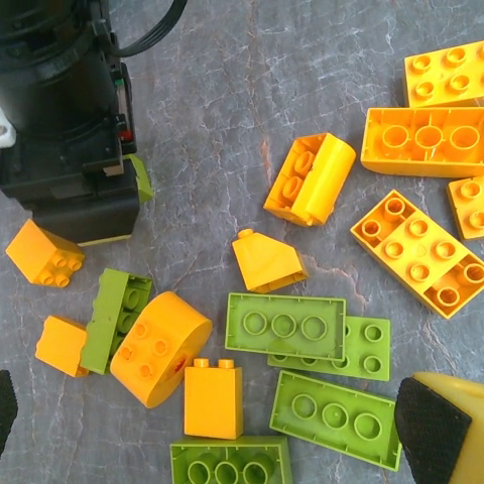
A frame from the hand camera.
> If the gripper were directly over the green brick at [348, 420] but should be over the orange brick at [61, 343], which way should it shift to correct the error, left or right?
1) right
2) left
2
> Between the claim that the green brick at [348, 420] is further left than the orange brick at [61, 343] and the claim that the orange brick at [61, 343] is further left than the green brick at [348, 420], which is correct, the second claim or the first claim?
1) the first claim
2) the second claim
2
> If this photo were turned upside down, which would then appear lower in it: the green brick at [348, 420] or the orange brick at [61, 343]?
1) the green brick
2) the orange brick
2
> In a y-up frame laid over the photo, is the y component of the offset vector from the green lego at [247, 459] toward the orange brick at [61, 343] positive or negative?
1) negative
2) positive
2
